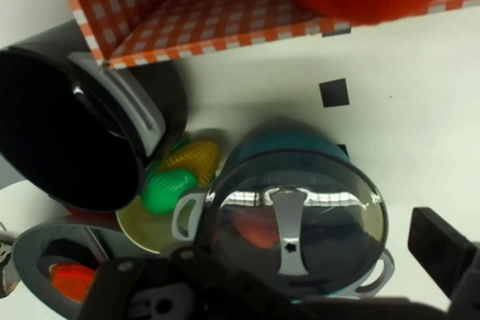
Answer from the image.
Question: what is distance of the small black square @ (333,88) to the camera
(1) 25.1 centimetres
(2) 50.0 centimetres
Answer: 1

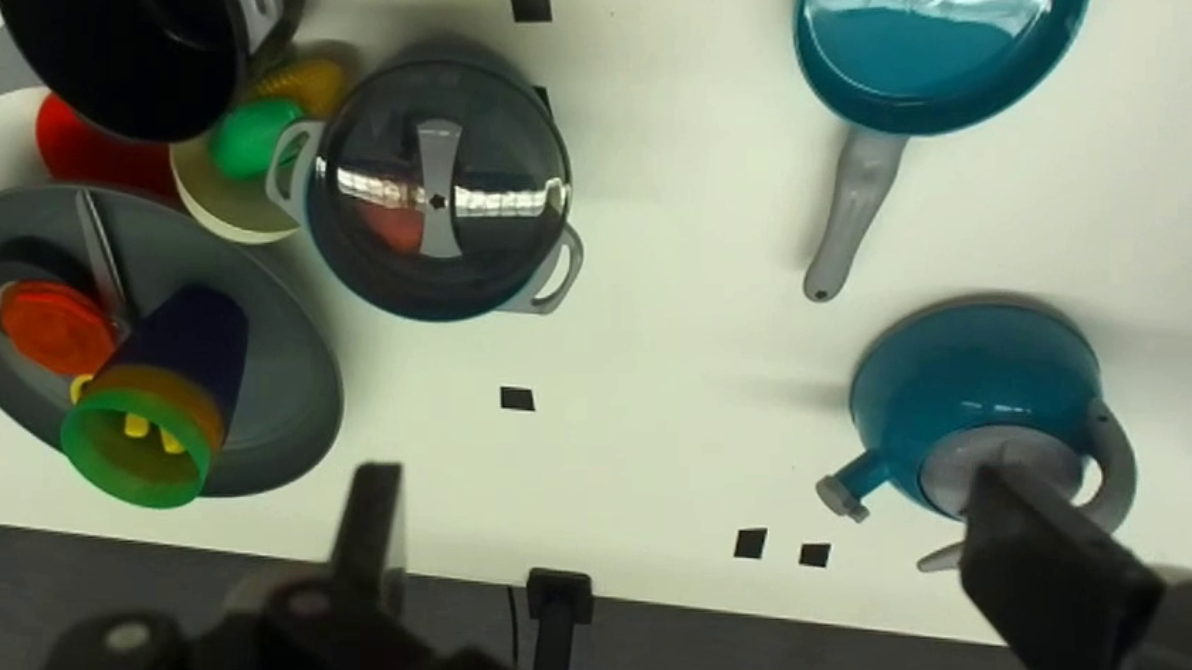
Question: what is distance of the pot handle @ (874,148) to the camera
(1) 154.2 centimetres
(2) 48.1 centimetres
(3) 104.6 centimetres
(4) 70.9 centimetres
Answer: 2

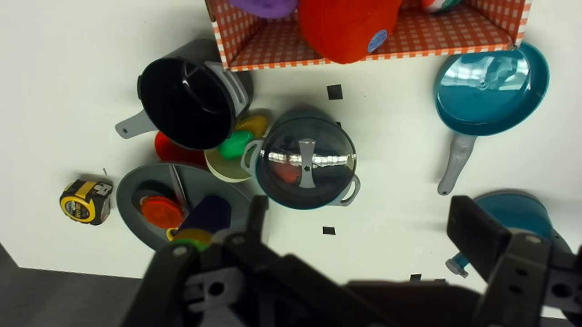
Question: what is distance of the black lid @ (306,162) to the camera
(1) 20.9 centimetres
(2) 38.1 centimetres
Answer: 2

